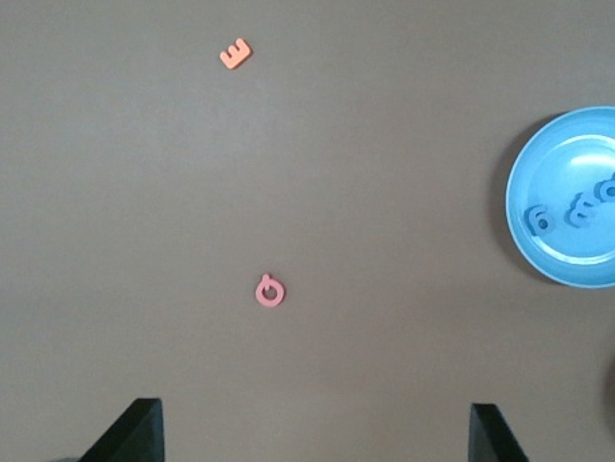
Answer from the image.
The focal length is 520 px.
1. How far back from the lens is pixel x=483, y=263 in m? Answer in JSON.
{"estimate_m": 0.59}
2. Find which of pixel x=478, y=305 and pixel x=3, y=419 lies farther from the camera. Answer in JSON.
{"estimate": "pixel x=3, y=419"}
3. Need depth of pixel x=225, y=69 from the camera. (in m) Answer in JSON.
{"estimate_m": 0.60}
